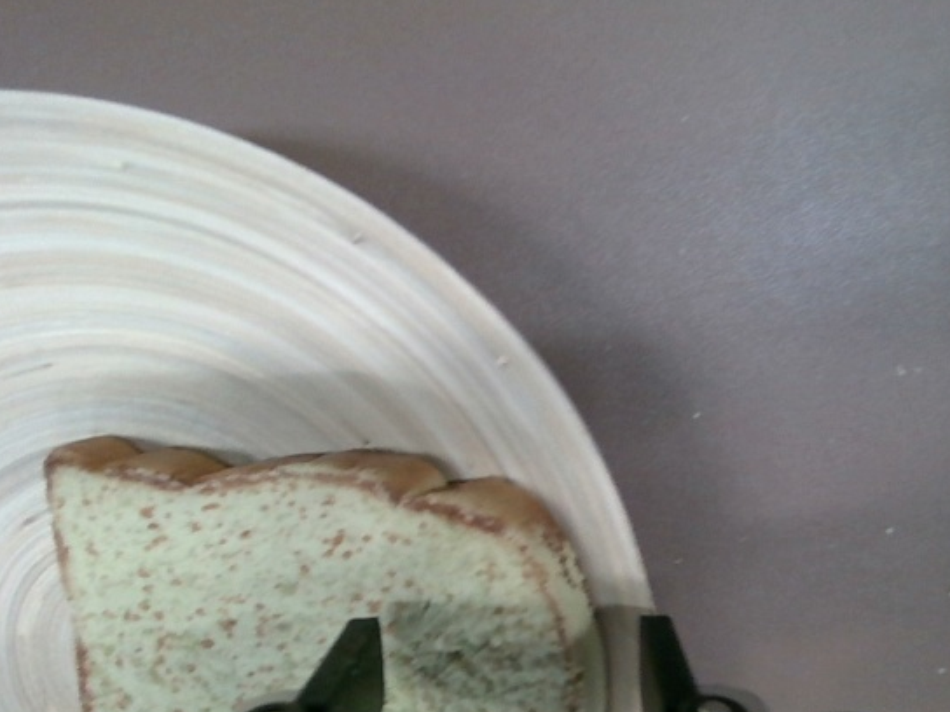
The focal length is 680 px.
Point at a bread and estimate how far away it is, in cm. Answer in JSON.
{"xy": [322, 609], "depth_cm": 16.3}
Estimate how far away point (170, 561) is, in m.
0.165
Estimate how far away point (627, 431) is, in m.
0.196
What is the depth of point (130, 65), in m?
0.190
